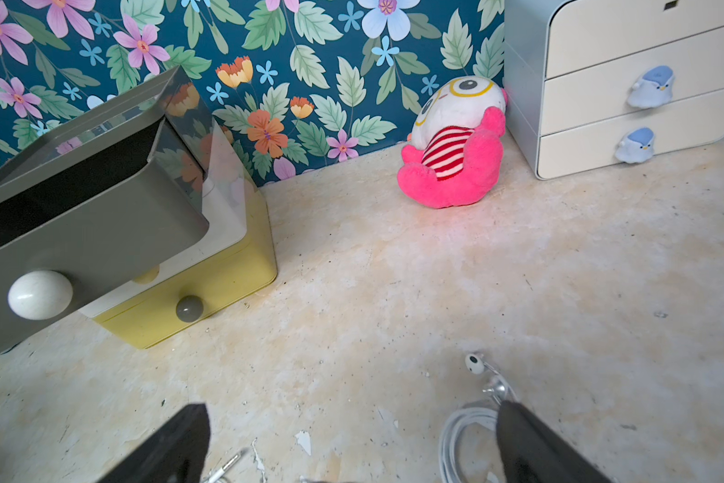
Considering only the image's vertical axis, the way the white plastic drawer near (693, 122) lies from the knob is up.
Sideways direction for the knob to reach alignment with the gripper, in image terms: right.
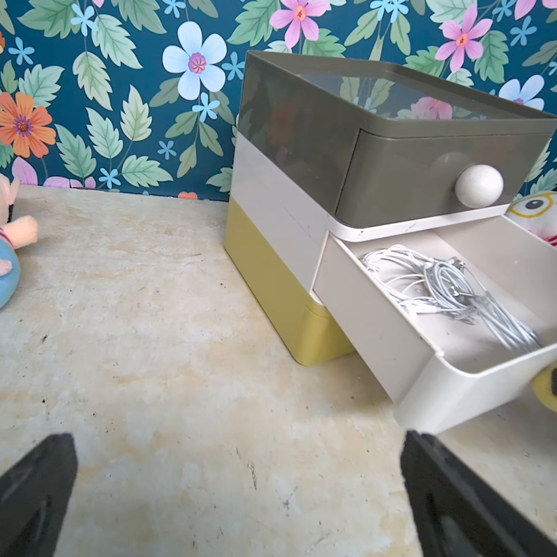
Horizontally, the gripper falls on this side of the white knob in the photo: left
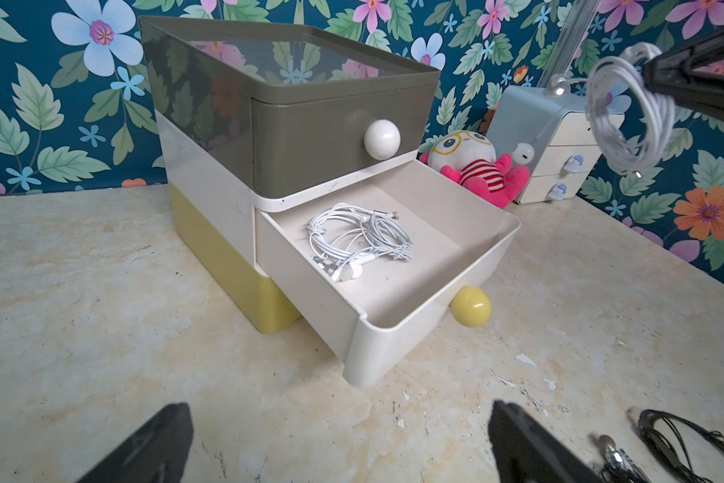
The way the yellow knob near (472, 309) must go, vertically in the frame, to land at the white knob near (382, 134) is up.
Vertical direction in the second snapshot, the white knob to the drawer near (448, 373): down.
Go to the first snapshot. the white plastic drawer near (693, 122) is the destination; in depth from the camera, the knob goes farther
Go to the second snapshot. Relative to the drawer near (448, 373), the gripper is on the left.
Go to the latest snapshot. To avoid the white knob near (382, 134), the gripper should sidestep left.
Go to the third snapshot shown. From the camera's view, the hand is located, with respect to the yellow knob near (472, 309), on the left.
